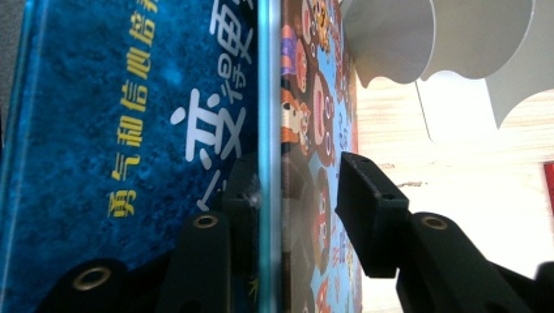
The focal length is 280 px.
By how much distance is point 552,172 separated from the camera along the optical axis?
331 mm

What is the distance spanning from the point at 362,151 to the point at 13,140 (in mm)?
308

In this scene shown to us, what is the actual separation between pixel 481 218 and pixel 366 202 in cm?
33.4

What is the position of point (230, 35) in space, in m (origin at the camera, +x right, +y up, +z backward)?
(-0.019, 0.049, -0.114)

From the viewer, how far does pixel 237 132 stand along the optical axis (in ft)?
0.372

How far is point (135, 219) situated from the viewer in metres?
0.077

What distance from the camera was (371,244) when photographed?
0.245 ft

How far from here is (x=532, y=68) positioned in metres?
0.285

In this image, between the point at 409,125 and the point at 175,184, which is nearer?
the point at 175,184

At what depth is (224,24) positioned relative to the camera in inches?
4.32

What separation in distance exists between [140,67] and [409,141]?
1.037ft

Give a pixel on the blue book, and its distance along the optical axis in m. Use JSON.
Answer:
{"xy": [130, 131], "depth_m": 0.075}

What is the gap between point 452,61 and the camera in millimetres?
273

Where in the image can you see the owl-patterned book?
(314, 131)

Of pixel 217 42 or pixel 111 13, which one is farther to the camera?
pixel 217 42

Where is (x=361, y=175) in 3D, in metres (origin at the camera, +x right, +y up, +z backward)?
(0.025, -0.006, -0.085)

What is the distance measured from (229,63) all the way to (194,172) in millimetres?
47

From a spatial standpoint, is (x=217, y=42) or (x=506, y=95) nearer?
(x=217, y=42)

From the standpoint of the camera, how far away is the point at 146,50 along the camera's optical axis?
7.9cm
